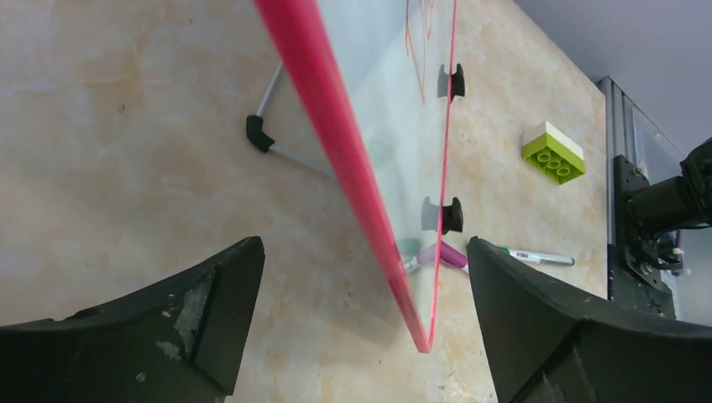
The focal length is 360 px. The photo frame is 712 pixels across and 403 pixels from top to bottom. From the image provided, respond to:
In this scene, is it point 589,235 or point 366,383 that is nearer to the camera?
point 366,383

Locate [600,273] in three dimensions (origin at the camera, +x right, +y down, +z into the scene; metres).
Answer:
(0.261, 0.078, 0.393)

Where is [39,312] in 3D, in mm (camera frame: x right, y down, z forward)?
(-137, 47, 153)

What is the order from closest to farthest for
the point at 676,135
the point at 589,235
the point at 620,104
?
the point at 589,235
the point at 620,104
the point at 676,135

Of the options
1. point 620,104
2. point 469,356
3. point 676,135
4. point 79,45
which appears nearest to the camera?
point 79,45

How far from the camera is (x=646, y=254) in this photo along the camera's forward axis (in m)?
0.433

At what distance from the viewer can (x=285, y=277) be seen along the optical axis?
214 mm

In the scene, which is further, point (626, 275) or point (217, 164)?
point (626, 275)

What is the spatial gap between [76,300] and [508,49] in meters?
0.528

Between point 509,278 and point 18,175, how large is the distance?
0.705 feet

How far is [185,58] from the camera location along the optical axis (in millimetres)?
235

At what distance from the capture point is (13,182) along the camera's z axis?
165 mm

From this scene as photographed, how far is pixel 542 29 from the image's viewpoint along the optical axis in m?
0.641

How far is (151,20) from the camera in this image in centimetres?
23.3

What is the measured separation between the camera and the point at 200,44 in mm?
244

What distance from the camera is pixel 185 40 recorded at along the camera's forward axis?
0.240 metres

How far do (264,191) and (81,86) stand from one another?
113 mm

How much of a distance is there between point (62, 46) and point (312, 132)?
0.150 m

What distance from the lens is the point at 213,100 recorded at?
0.233 m

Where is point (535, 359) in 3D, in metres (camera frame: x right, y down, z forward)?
(0.042, 0.038, 0.087)

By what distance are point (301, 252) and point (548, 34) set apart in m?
0.647

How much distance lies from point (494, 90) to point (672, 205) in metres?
0.250
